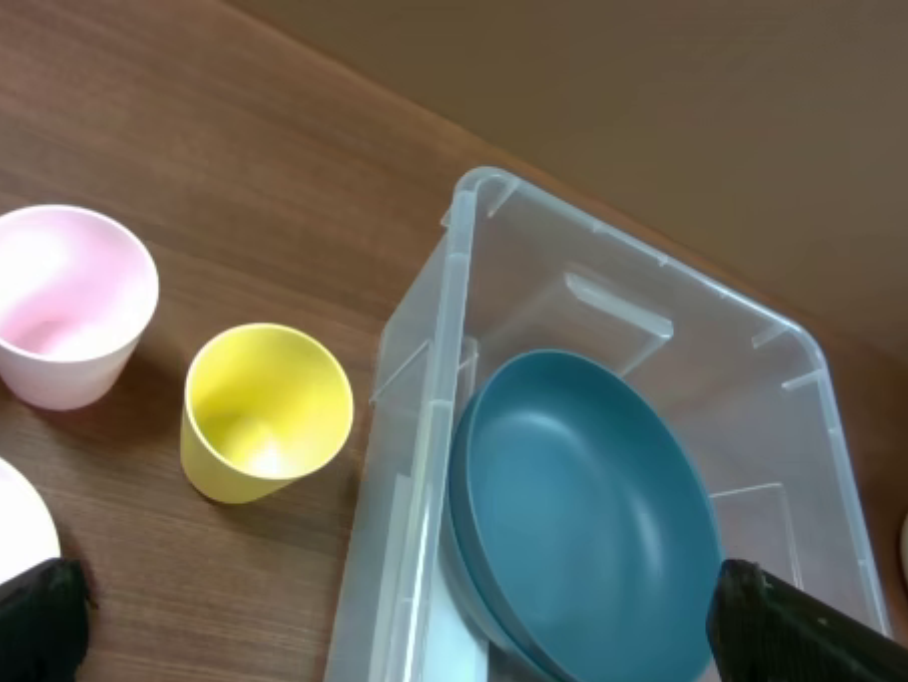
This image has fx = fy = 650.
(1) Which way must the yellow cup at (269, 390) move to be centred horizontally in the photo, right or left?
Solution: right
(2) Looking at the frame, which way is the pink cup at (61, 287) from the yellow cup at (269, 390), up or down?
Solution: up
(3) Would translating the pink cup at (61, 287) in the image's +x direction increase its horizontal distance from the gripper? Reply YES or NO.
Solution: NO
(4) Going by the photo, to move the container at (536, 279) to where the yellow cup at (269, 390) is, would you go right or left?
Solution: left
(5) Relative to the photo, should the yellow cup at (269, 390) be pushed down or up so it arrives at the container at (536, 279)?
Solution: up
